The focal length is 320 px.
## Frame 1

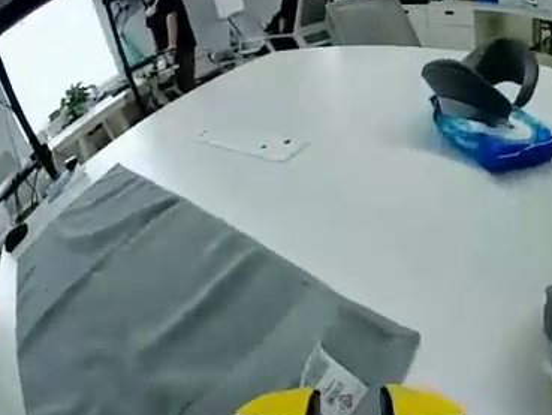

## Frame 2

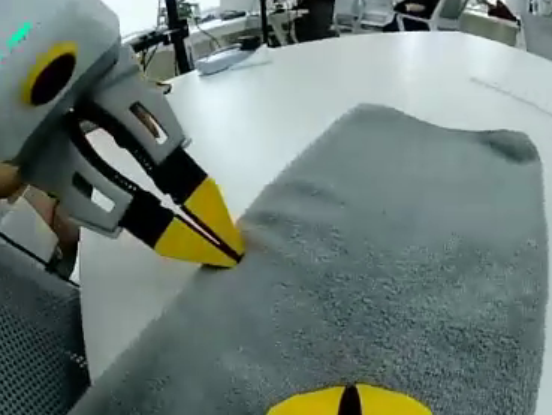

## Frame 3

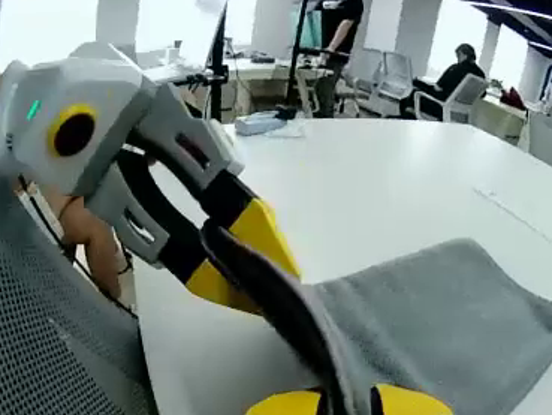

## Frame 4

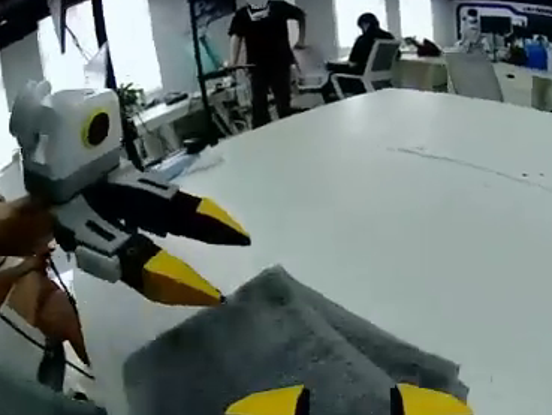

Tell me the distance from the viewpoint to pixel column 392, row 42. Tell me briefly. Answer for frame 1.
Somewhere near 1171 millimeters.
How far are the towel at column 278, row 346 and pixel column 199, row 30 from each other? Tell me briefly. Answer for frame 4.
About 2047 millimeters, straight-line.
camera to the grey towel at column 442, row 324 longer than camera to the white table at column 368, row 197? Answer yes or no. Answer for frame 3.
No.
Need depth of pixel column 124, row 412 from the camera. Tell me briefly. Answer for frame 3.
161 millimeters.
